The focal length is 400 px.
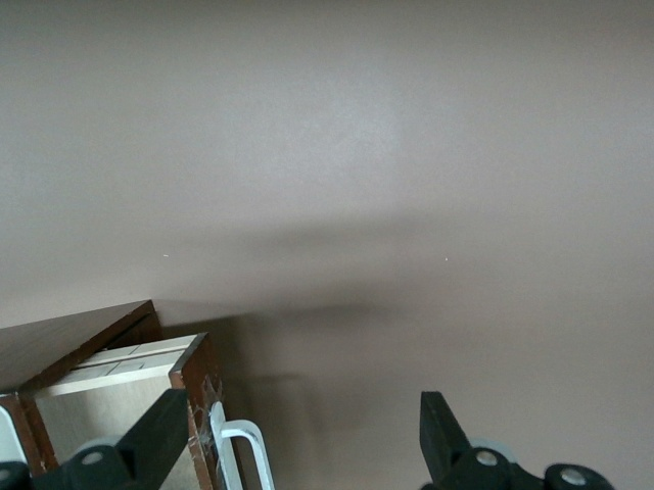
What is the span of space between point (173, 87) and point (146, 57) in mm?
41

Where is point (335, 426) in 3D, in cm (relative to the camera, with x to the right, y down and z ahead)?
(0.7, 23.0, 51.8)

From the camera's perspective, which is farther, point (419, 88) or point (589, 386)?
point (589, 386)

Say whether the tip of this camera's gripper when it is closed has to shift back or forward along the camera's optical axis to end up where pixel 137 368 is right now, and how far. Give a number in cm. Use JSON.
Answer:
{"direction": "forward", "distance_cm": 15.5}

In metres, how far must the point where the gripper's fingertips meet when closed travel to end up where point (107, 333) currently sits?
0.319

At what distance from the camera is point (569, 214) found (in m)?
0.464

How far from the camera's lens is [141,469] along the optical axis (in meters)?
0.112

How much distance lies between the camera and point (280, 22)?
424 mm

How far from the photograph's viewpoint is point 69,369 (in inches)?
13.42

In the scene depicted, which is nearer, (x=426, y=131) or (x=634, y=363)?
(x=426, y=131)

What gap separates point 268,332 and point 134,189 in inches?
9.13

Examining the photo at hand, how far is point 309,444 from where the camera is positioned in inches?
20.62

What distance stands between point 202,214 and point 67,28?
24.2cm

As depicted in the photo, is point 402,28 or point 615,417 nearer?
point 402,28

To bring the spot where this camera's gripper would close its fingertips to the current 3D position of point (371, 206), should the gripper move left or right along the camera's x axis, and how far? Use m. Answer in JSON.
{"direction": "right", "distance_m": 0.060}

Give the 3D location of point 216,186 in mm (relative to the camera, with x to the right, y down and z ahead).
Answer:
(-132, -75, 458)

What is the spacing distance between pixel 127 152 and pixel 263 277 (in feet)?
0.692

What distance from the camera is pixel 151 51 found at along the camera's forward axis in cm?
43.0

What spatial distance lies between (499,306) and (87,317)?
1.609ft

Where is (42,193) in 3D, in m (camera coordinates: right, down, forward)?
(-0.336, -0.068, 0.460)

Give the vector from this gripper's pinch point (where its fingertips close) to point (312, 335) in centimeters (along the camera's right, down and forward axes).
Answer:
(-1.0, 5.2, 33.0)

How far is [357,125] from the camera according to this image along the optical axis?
44.5cm

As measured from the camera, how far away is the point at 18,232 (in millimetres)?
469

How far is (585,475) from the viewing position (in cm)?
9.2

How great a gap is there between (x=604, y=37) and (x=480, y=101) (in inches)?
5.71
